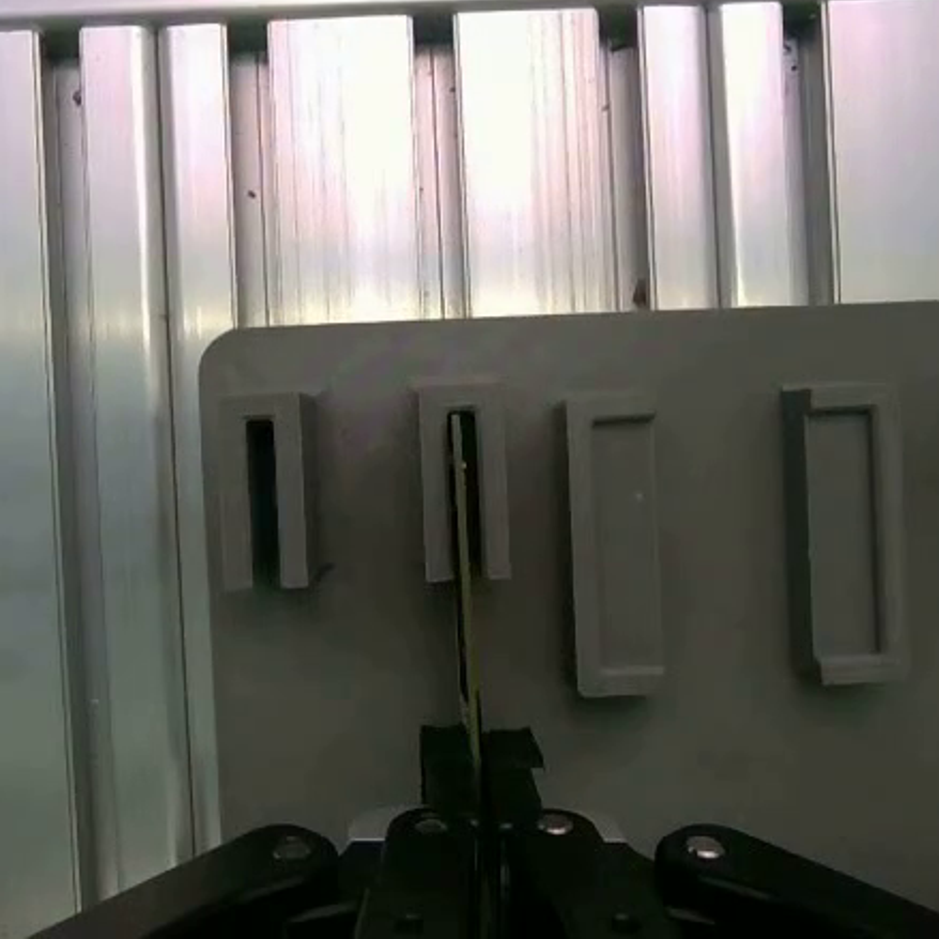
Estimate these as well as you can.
What's the camera depth reading for the grey holder plate? Roughly is fine. Answer: Its depth is about 0.18 meters.
Before I go further, how long is the grey holder block at pixel 843,473? Roughly is fine. Answer: That's around 0.06 meters.
Give me the direct distance from the grey holder block at pixel 843,473 to the grey holder plate at pixel 878,698. Roughly is fine. Answer: About 0.05 meters.
